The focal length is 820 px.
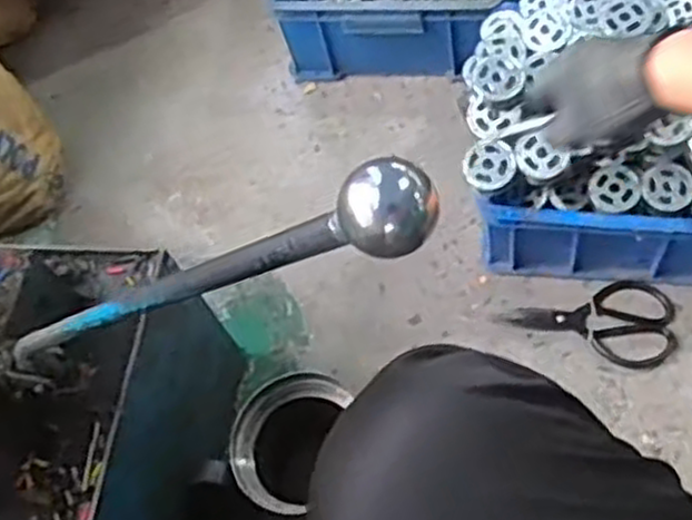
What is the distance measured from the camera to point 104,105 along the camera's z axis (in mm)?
1205

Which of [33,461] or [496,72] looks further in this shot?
[496,72]

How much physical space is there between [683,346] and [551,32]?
0.38m

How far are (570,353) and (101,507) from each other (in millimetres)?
496

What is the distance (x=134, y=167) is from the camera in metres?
1.15

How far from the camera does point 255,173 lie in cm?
110.2

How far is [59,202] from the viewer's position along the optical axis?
3.630ft

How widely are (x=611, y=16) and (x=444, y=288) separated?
364 millimetres

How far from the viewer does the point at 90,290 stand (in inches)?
28.90

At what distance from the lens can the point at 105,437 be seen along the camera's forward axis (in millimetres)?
679

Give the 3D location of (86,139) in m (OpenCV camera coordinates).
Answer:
(-0.357, -0.169, 1.178)

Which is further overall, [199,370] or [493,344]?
[493,344]

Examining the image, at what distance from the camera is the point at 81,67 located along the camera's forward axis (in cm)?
123.9

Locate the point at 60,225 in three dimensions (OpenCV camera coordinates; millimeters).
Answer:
(-359, -47, 1097)

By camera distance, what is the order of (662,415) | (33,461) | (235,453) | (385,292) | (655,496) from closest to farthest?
(655,496) < (33,461) < (235,453) < (662,415) < (385,292)

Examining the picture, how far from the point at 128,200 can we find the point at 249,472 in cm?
50.2

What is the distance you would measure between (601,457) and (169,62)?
99.9 centimetres

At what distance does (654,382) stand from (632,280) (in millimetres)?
118

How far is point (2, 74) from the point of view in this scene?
1058mm

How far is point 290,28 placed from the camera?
1.06 m

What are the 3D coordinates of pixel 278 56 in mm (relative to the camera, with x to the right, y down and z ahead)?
(-96, -295, 1181)

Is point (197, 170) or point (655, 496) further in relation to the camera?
point (197, 170)

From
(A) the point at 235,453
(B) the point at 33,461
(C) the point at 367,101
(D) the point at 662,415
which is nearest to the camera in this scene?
(B) the point at 33,461
